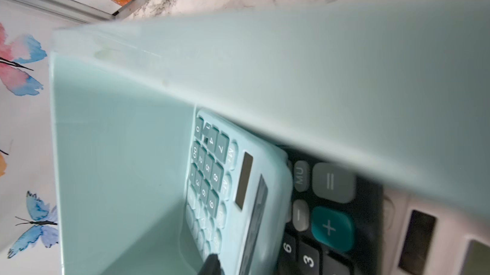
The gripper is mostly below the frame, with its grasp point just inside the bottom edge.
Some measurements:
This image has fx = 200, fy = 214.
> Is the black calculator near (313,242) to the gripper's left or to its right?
right
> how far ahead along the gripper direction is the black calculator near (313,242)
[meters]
0.019 m
